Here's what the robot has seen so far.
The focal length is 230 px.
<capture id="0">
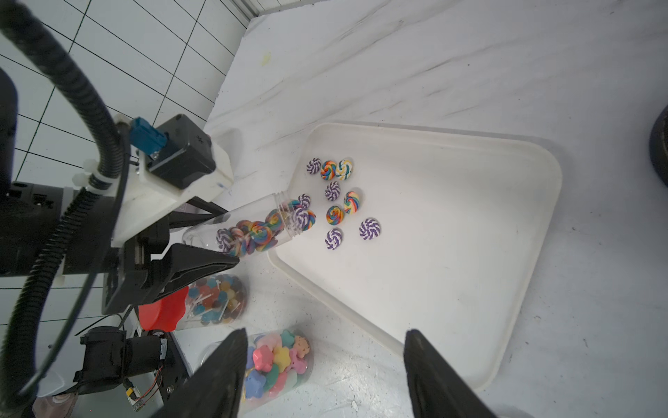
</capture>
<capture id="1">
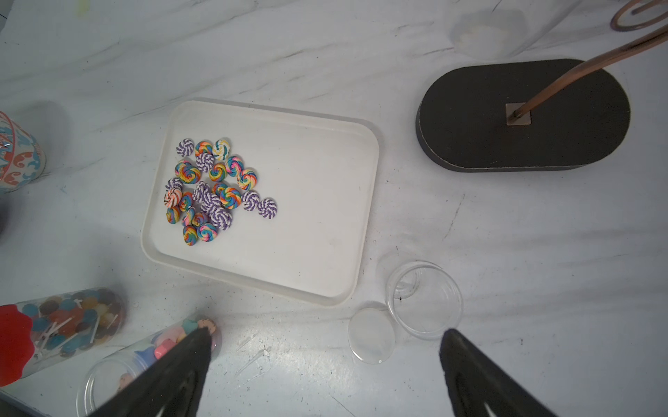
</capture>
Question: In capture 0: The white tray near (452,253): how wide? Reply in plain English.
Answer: The white tray near (452,253) is approximately 30.4 centimeters in width.

